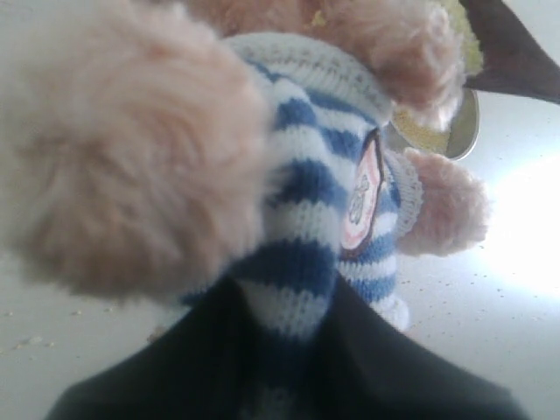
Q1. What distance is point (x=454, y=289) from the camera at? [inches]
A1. 15.6

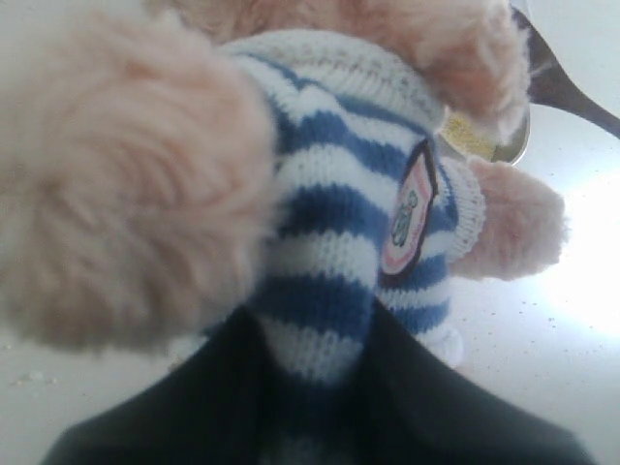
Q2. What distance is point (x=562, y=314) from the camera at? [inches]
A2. 17.7

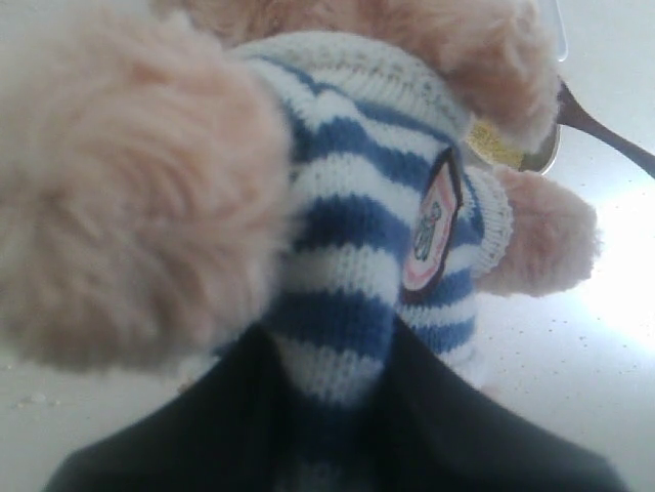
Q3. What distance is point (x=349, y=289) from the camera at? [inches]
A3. 3.5

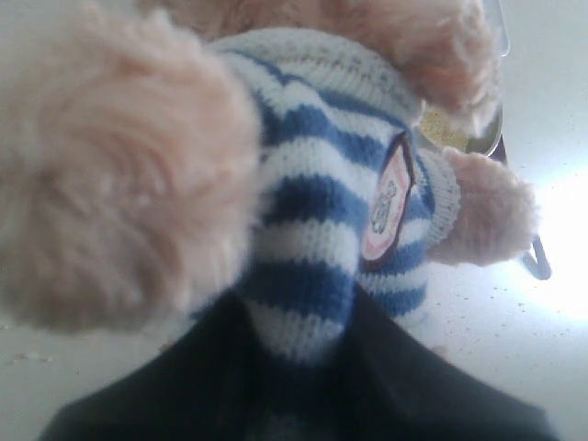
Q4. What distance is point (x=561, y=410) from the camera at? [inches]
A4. 17.0

